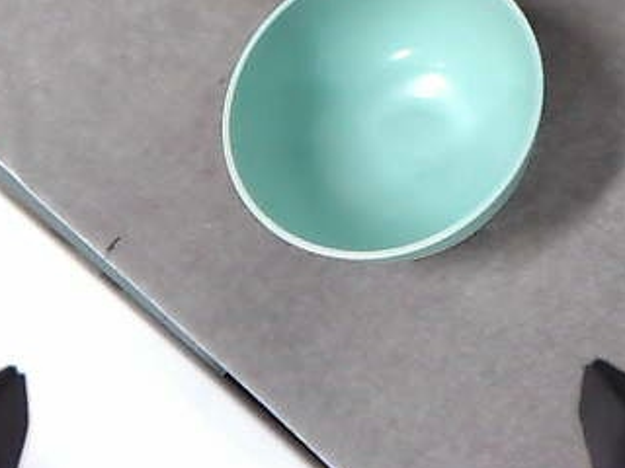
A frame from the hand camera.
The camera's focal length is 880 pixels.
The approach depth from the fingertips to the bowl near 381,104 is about 25.2 centimetres.
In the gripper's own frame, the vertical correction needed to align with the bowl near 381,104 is 3.2 centimetres down.
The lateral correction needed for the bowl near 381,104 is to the right.
